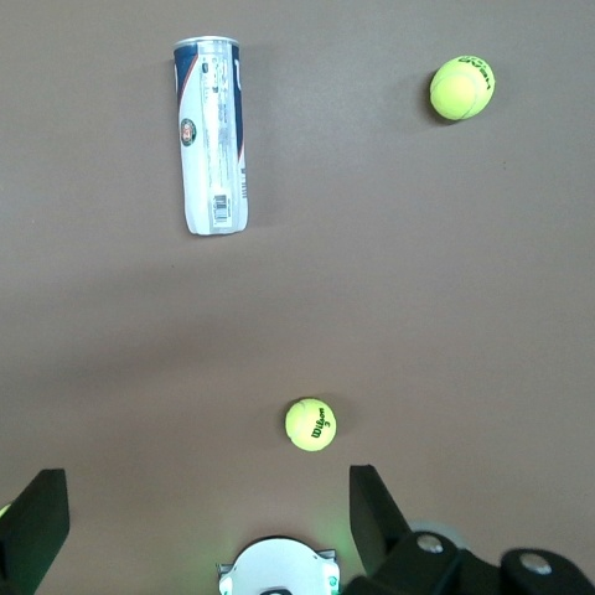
Is the can @ <206, 61>'s width under 37 millimetres? Nope
Is the tennis ball @ <462, 86>'s width under 40 millimetres? Nope
What length does the can @ <206, 61> have (millimeters)? A rough figure will do. 213
